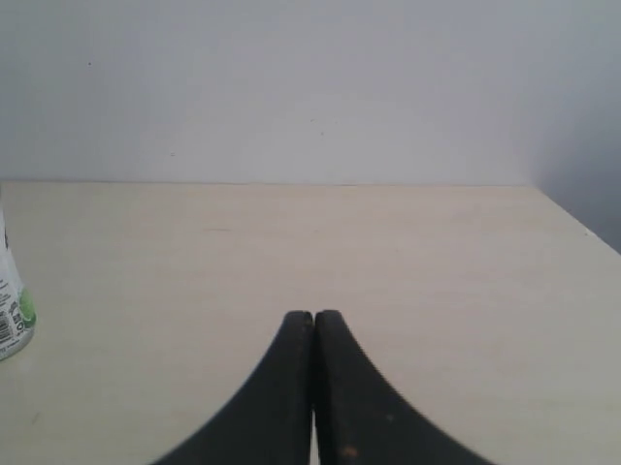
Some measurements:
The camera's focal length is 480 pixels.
Q1. The point at <381, 290> and the point at <492, 444>: which one is nearer to the camera?
A1. the point at <492, 444>

Q2. Given the point at <112, 397> and the point at <321, 301>, return the one closer to the camera.
A2. the point at <112, 397>

Q3. How much distance separates the camera from the point at <541, 18>?
A3. 23.2 inches

Q4. Report the depth value at the point at <515, 398>.
A4. 14.2 inches

Q5. Checking: how far is the point at <541, 18> from the point at <515, 398>?
A5. 18.0 inches

Q6. What's the distance from my viewpoint to the point at <89, 16>?
A6. 22.2 inches

Q7. how far between the point at <89, 16> and the point at <321, 301>
A7. 16.8 inches

